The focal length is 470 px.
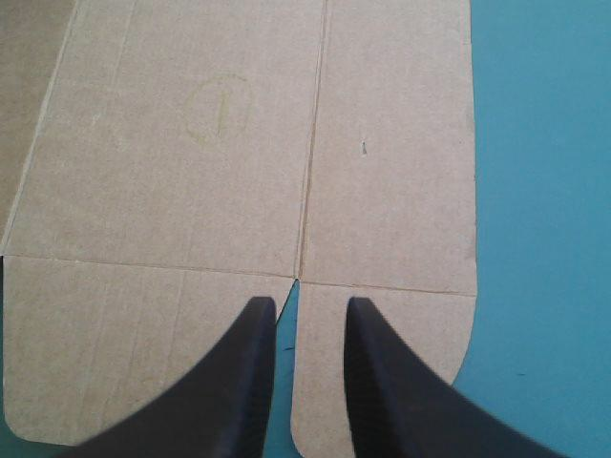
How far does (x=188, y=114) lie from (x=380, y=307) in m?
0.179

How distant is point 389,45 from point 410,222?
0.414 ft

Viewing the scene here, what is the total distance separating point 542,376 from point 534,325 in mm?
25

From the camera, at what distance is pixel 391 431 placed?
6.7 centimetres

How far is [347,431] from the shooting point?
24.4 centimetres

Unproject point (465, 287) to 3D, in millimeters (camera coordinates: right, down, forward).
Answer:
(89, 45, 261)

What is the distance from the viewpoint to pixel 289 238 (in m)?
0.282

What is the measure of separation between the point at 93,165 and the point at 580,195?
30.0 cm

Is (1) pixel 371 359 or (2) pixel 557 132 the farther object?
(2) pixel 557 132

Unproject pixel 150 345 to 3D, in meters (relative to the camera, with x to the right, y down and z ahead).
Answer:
(-0.087, 0.079, 0.269)

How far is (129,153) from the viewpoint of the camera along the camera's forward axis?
1.031 feet

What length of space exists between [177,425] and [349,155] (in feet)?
0.797

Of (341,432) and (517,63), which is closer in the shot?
(341,432)

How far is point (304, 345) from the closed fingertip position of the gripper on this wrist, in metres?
0.145

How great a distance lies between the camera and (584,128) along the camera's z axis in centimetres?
28.4

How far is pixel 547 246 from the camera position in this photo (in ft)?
0.864

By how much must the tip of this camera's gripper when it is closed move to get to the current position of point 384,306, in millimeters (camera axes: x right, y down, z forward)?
(43, 23, 140)

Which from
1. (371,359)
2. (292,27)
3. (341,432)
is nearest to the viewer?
(371,359)

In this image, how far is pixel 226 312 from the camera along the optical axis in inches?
10.67

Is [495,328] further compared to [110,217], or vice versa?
[110,217]

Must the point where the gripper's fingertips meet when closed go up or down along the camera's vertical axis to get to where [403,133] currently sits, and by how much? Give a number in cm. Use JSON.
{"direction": "up", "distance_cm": 7.9}

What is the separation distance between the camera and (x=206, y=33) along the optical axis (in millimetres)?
342

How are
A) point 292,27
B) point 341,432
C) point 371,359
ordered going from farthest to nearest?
point 292,27 > point 341,432 > point 371,359

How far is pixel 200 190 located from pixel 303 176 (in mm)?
66

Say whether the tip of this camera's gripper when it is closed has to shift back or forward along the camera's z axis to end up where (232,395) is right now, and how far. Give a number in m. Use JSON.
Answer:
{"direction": "back", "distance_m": 0.047}

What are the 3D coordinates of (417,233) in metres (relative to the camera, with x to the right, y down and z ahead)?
(0.066, 0.015, 0.274)

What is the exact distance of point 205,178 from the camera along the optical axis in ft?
0.990
